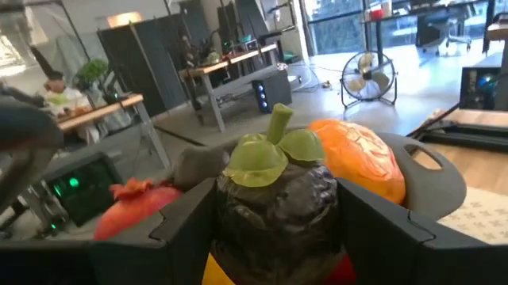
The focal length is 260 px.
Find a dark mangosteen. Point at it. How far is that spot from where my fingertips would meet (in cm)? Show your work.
Where the fingertips would meet: pixel (279, 190), depth ≈ 11.0 cm
Dark mangosteen: pixel (273, 197), depth ≈ 8.7 cm
Forward = object depth - fingertip depth = 8.7 - 11.0 = -2.3 cm
Right of the fingertips ≈ -0.4 cm
Down from the fingertips ≈ -0.1 cm
Total distance = √(forward² + right² + down²) = √((-2.3)² + (-0.4)² + (-0.1)²) = 2.3 cm
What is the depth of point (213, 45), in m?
3.66
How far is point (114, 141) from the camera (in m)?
2.75
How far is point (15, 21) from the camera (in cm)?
322.2
